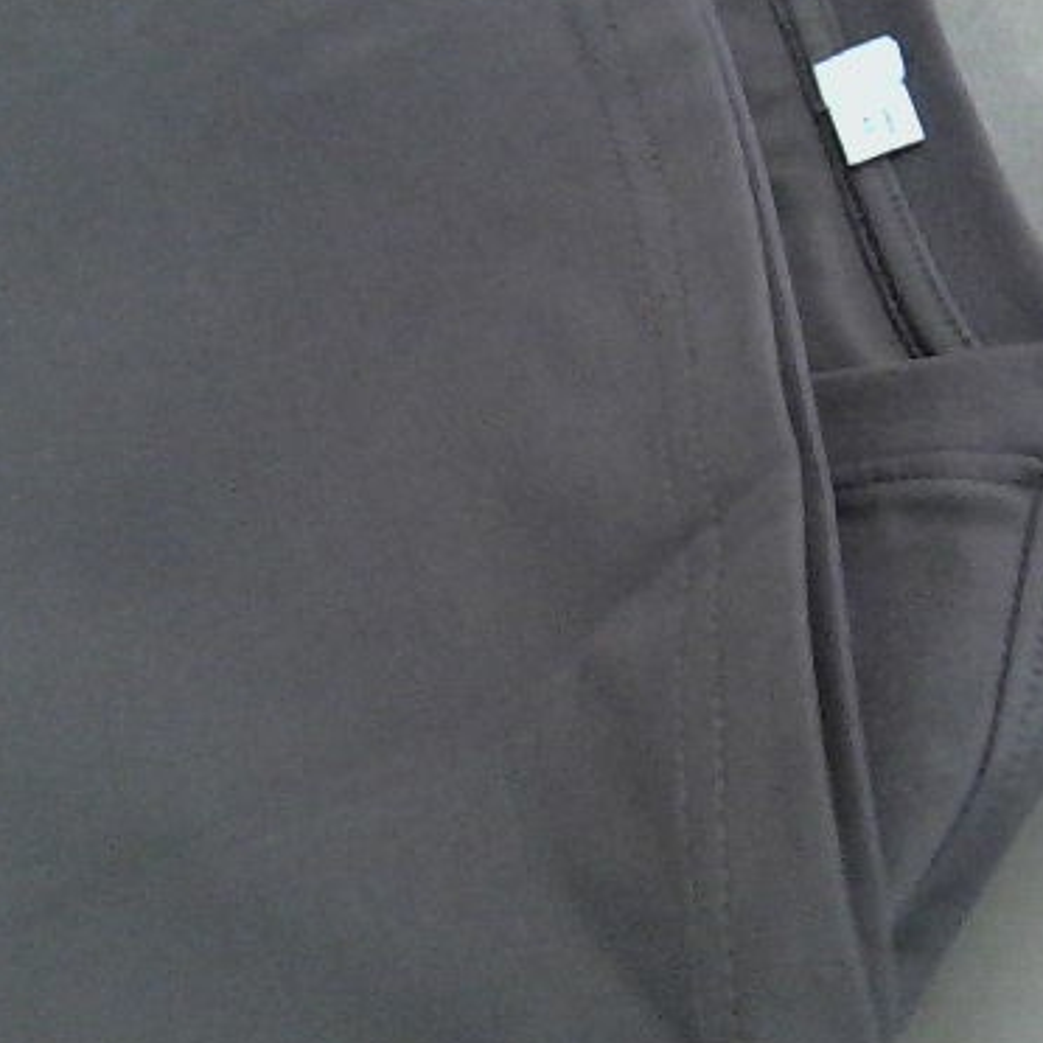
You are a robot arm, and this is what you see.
The tag at column 867, row 99 sits 20 cm from the camera.
